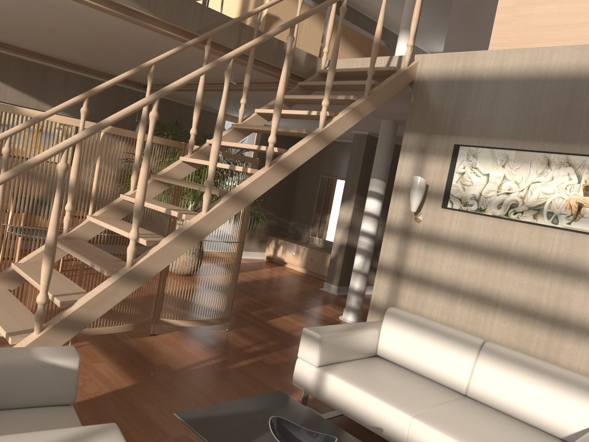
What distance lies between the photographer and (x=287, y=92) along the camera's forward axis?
4542 mm

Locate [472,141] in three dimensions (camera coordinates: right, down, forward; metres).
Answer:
(1.32, -0.58, 3.77)

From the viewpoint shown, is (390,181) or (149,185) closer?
(149,185)

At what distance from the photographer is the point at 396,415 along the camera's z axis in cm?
277

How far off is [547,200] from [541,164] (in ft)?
0.80

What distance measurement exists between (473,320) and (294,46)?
8.82 feet

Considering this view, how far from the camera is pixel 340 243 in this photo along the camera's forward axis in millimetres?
7513

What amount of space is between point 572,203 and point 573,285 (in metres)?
0.52

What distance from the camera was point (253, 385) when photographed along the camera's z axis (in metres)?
3.68

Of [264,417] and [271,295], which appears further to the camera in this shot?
[271,295]

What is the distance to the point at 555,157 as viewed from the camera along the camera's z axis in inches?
131

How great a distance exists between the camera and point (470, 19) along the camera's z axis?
308 inches

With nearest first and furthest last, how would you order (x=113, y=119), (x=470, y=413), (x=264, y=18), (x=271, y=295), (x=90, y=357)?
(x=113, y=119)
(x=470, y=413)
(x=90, y=357)
(x=264, y=18)
(x=271, y=295)

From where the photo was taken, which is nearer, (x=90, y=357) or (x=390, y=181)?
(x=90, y=357)

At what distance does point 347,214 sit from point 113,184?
11.1 ft

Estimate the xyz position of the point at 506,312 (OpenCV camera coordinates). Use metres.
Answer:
(1.45, 0.62, 3.50)

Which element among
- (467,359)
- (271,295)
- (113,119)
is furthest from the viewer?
(271,295)

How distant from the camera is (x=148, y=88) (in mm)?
3614

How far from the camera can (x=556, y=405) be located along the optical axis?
109 inches

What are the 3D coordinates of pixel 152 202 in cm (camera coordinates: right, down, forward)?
(-93, -12, 336)

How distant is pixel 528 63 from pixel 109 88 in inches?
216

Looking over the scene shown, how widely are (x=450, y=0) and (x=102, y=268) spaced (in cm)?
824

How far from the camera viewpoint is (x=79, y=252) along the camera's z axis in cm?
304
